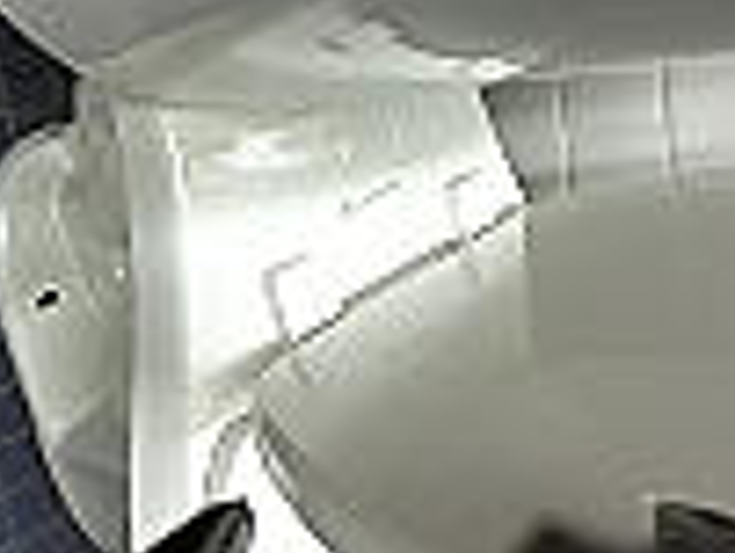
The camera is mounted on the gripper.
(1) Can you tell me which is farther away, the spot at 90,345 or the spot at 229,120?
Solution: The spot at 90,345.
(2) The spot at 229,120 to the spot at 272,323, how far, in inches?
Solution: 4.1 inches.
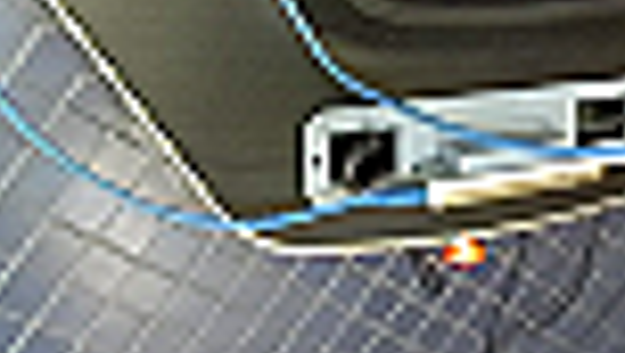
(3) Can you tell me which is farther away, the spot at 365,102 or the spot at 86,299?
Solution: The spot at 86,299.
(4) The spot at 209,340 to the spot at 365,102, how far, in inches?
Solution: 19.8 inches.
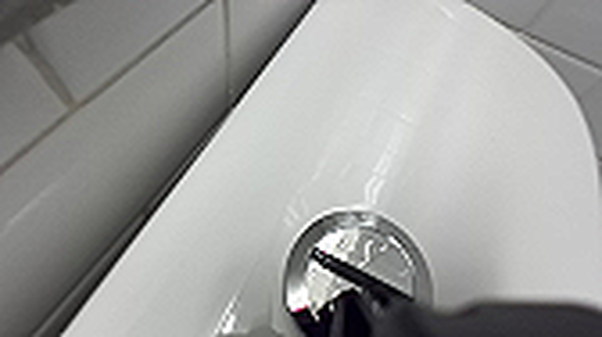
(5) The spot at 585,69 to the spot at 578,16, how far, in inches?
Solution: 1.8 inches.
